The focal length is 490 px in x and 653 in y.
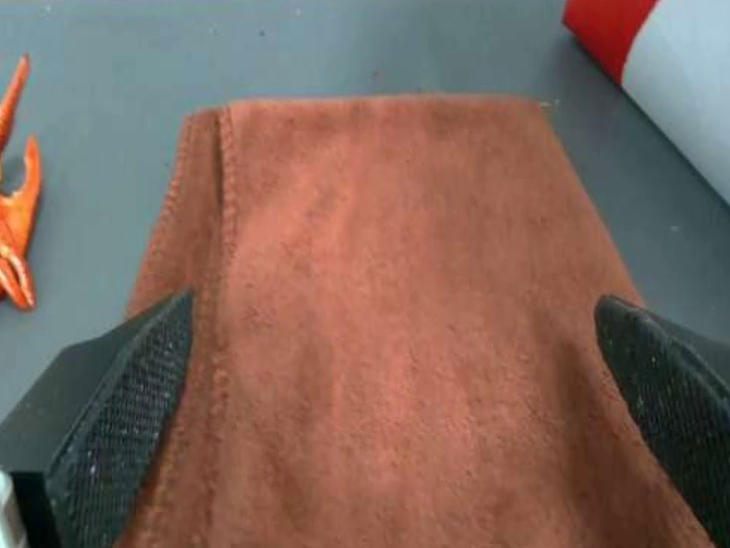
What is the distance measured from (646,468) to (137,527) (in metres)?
0.123

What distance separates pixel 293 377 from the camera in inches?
5.25

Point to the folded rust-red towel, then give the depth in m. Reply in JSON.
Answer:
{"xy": [390, 342], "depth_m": 0.142}

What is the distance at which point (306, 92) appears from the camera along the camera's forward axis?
250mm

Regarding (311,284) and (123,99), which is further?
(123,99)

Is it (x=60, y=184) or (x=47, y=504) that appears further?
(x=60, y=184)

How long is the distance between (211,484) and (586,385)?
0.101m

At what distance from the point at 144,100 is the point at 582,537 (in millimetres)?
239

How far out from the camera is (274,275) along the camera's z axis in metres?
0.155

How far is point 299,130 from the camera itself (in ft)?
0.656

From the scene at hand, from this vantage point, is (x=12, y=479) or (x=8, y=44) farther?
(x=8, y=44)

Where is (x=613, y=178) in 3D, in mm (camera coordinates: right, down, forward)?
(104, -30, 205)

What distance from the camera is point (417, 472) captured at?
11.9 cm

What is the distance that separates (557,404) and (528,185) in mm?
74

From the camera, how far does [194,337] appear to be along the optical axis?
0.142 meters

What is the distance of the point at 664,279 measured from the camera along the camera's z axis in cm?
16.9

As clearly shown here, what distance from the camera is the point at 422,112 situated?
21.1 centimetres

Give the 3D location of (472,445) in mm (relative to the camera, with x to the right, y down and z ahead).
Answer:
(27, 33, 124)
